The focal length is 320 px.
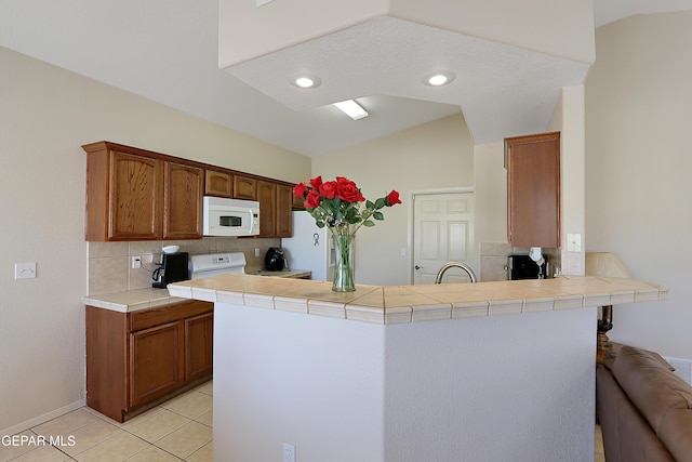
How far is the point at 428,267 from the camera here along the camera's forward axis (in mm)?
4531

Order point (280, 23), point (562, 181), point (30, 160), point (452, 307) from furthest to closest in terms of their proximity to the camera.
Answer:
1. point (30, 160)
2. point (562, 181)
3. point (280, 23)
4. point (452, 307)

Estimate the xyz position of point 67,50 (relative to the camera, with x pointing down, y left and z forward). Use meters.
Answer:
(-1.27, 1.96, 2.25)

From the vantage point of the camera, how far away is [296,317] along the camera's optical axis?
53.8 inches

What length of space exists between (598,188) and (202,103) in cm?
390

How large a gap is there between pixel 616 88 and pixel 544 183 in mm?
1890

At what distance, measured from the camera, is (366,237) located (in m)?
4.89

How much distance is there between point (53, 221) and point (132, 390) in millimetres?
1369

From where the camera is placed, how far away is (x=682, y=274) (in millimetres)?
2744

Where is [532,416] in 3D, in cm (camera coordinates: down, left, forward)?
(81, -81, 139)

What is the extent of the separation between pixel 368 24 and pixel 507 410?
1.69 m

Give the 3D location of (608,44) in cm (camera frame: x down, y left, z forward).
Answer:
(-173, -244, 297)

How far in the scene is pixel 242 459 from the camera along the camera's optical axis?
1491 mm

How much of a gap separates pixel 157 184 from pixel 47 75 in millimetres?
1004

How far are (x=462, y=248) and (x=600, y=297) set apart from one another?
3095 mm

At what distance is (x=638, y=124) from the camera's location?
113 inches

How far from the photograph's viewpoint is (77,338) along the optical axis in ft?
8.25

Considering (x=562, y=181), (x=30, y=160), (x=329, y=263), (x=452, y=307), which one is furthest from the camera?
(x=329, y=263)

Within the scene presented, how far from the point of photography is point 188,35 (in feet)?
7.64

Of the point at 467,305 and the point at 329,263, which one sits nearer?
the point at 467,305

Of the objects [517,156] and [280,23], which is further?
[517,156]

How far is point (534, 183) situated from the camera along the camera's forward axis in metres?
2.01

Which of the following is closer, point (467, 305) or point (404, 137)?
point (467, 305)
